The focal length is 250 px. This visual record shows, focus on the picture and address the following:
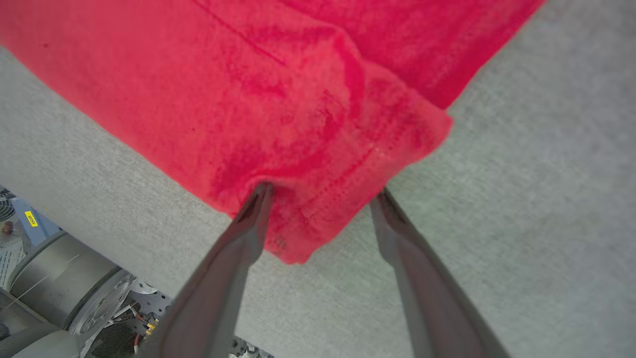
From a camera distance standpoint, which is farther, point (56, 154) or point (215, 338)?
point (56, 154)

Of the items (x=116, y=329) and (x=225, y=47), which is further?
(x=116, y=329)

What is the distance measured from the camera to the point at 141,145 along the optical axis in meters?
0.108

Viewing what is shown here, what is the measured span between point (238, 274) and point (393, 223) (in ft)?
0.170

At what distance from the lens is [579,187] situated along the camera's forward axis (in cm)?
9.2

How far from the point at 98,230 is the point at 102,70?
107 mm

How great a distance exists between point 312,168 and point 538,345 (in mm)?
159

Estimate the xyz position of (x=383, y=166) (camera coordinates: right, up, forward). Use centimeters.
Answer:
(2.5, 0.3, 9.0)

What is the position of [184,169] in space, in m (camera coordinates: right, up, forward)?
(-0.060, 0.002, 0.109)

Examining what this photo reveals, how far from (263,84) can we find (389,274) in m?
0.103

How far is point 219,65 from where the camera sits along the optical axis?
3.53 inches

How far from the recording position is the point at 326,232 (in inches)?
4.19

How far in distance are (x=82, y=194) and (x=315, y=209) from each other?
13.9cm

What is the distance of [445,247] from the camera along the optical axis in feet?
0.355

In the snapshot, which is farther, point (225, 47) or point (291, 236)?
point (291, 236)

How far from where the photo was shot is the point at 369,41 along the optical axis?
3.13 inches

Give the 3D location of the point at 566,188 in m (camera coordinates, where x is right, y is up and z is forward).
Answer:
(0.100, -0.006, 0.093)

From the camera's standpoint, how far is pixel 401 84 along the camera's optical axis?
79 millimetres

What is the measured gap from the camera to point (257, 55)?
0.284ft

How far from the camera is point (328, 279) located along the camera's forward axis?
125mm

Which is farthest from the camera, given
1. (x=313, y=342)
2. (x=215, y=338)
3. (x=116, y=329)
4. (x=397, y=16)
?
(x=116, y=329)

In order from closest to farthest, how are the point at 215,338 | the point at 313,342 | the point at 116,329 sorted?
the point at 215,338 → the point at 313,342 → the point at 116,329

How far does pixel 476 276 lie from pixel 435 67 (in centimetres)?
9.7
